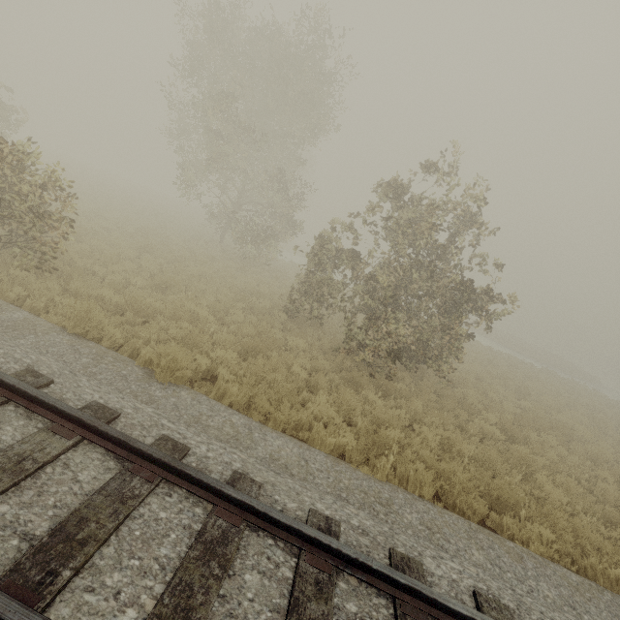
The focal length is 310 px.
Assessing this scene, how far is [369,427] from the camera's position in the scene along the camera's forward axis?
6941 mm

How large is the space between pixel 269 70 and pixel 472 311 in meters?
17.7

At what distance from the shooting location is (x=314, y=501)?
13.0 ft

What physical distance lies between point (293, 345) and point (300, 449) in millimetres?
5019

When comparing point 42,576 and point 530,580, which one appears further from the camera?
point 530,580

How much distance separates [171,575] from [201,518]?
1.87 ft

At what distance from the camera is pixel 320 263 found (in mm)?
11953

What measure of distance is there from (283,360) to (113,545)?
574 cm

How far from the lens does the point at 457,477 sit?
5918 millimetres

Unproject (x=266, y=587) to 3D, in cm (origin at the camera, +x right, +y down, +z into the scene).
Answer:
(-40, 255, 285)

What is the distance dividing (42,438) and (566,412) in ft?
63.1

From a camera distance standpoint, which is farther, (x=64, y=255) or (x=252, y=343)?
(x=64, y=255)

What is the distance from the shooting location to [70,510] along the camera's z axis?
2.83 m

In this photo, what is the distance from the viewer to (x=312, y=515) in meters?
3.69

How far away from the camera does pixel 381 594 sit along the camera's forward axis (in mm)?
3189

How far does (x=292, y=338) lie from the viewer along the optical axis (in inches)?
398

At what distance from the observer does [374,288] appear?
1103 centimetres

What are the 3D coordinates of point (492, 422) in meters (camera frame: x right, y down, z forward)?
(5.71, 3.53, 9.69)

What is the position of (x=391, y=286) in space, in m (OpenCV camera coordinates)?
(2.57, -0.75, 9.74)

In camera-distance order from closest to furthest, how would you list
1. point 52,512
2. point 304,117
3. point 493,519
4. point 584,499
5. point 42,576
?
point 42,576 → point 52,512 → point 493,519 → point 584,499 → point 304,117

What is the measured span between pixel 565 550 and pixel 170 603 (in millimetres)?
6698

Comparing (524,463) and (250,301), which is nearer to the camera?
(524,463)

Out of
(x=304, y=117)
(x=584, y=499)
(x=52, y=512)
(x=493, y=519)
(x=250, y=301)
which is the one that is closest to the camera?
(x=52, y=512)
